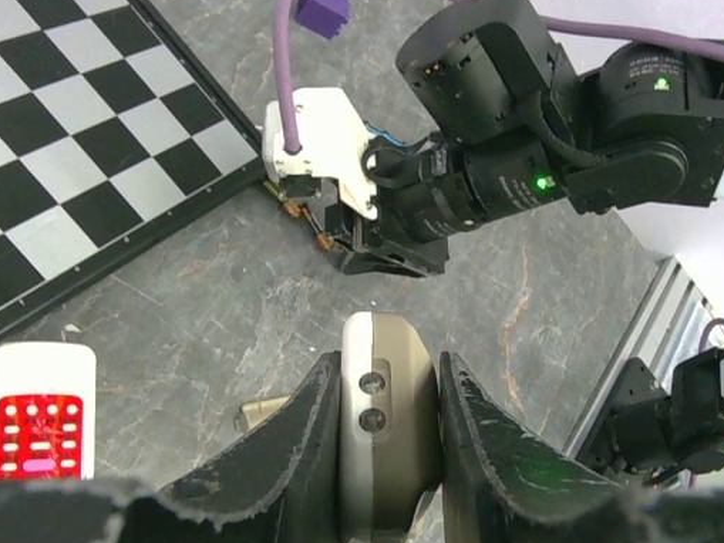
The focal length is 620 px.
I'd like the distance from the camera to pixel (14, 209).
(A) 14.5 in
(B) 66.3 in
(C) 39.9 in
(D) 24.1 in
A
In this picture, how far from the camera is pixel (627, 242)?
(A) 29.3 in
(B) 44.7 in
A
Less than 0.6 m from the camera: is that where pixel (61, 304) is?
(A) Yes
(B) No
A
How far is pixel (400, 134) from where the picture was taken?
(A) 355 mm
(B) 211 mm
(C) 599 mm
C
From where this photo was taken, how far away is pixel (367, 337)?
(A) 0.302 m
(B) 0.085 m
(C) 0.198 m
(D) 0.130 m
D
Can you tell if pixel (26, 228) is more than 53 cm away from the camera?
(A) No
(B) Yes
A
